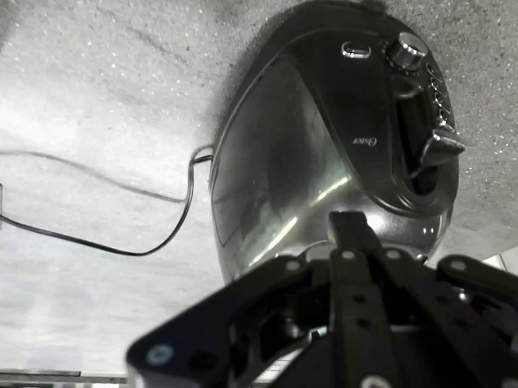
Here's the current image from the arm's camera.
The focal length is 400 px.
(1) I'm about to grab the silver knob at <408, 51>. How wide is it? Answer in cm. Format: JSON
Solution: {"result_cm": 2.3}
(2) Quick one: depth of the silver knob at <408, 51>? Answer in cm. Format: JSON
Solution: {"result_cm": 26.5}
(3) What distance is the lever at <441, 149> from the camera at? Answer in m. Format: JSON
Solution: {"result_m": 0.251}
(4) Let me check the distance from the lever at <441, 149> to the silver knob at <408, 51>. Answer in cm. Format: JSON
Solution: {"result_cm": 7.0}
